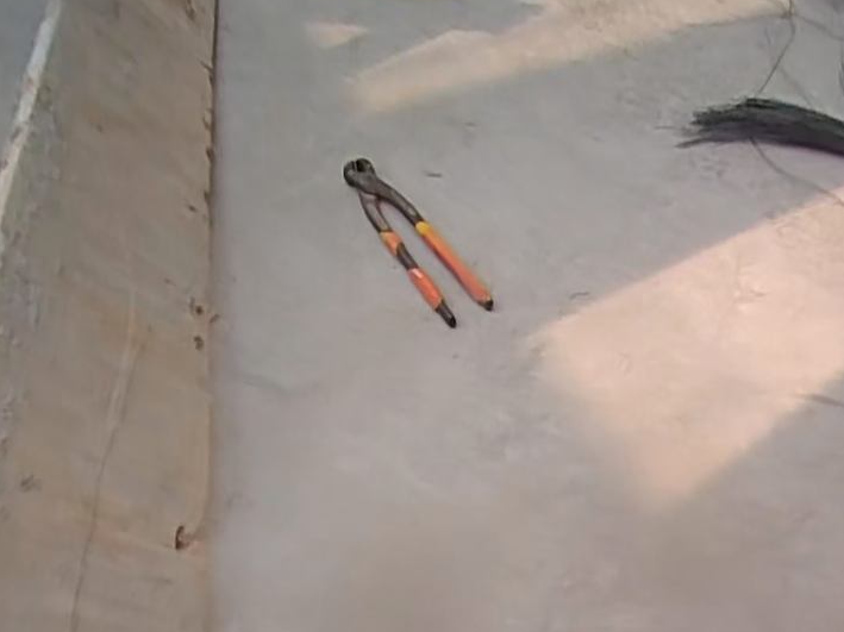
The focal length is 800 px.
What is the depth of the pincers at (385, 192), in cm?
72.2
